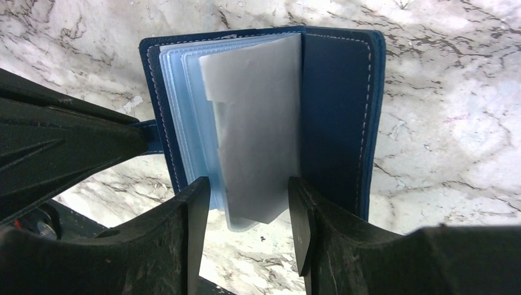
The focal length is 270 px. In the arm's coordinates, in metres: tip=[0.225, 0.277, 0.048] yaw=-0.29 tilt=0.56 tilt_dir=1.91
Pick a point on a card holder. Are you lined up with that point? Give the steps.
Card holder: at (342, 64)
Where the gripper would land: (250, 182)
Offset right in the picture ≈ 0.043 m
Offset up in the picture ≈ 0.067 m
Picture right, in the arm's axes = (cos(yaw), sin(yaw)) = (cos(-0.29), sin(-0.29)) = (0.958, -0.286)
Picture up, in the arm's axes = (-sin(yaw), cos(yaw)) = (0.286, 0.958)
Move = offset right × picture right + offset up × picture up = 0.043 × (0.958, -0.286) + 0.067 × (0.286, 0.958) = (0.060, 0.052) m
New position = tip + move = (0.225, 0.277) + (0.060, 0.052) = (0.285, 0.329) m
Length of the move = √(0.060² + 0.052²) = 0.079 m
Lined up (within 0.02 m)? 0.079 ≥ 0.02, so no
